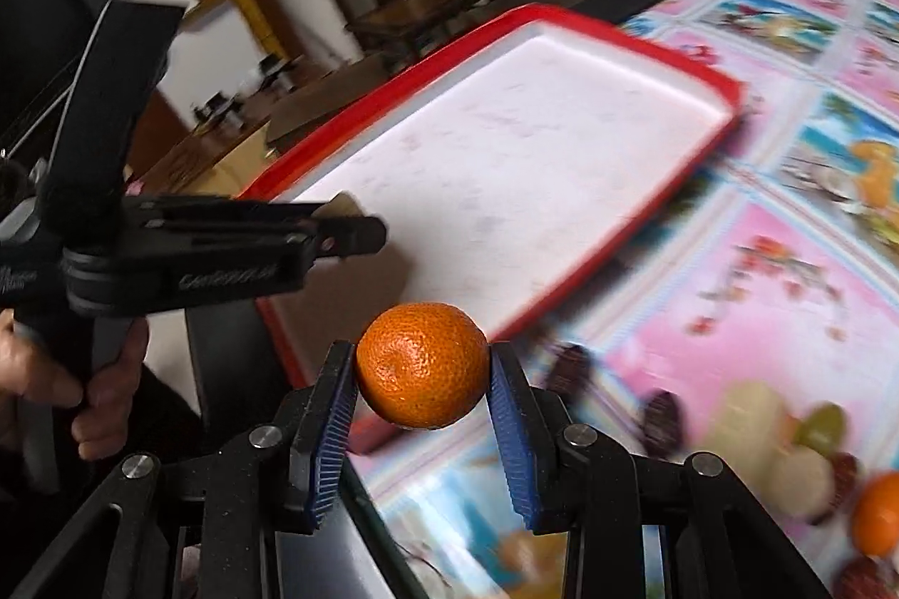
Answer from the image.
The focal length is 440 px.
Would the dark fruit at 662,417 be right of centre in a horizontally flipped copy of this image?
No
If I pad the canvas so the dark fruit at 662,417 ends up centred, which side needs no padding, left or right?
Left
